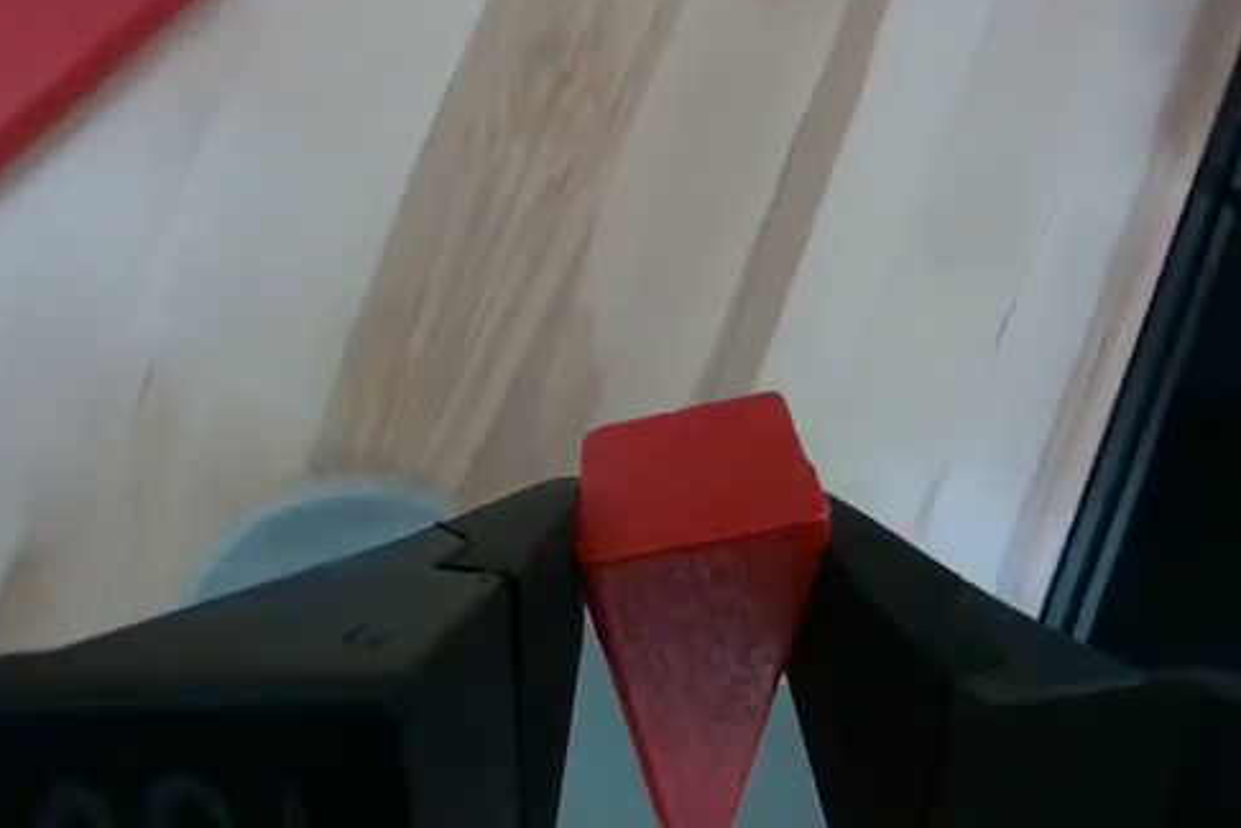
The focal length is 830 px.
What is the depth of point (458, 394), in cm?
20.8
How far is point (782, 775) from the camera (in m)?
0.234
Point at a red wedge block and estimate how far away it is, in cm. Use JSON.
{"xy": [703, 497], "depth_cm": 8.8}
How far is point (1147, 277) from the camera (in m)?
0.278
